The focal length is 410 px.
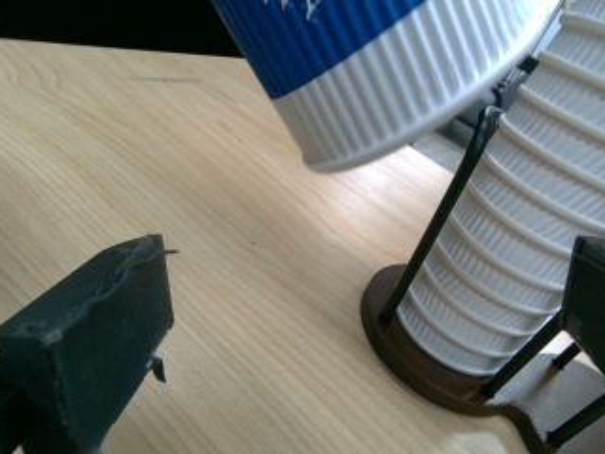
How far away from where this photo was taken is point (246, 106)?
44.6 centimetres

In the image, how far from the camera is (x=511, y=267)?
0.177 metres

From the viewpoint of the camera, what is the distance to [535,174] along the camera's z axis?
6.40 inches

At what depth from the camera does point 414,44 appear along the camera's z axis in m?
0.084

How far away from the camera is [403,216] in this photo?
1.193 feet

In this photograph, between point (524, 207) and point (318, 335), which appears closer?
point (524, 207)

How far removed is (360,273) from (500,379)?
0.106 m

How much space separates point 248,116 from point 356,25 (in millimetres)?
354

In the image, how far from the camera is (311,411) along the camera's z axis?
179 millimetres

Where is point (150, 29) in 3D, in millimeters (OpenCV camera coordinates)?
(-415, -542, 1152)

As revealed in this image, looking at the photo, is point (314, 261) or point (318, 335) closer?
point (318, 335)

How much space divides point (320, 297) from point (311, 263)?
0.030m

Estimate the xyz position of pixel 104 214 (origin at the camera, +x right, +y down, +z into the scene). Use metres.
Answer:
(-0.109, -0.007, 0.236)

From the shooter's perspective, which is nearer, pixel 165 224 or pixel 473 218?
pixel 473 218

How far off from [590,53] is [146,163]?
26.1 centimetres

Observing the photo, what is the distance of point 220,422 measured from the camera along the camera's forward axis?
0.532 ft

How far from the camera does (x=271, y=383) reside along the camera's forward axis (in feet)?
0.603
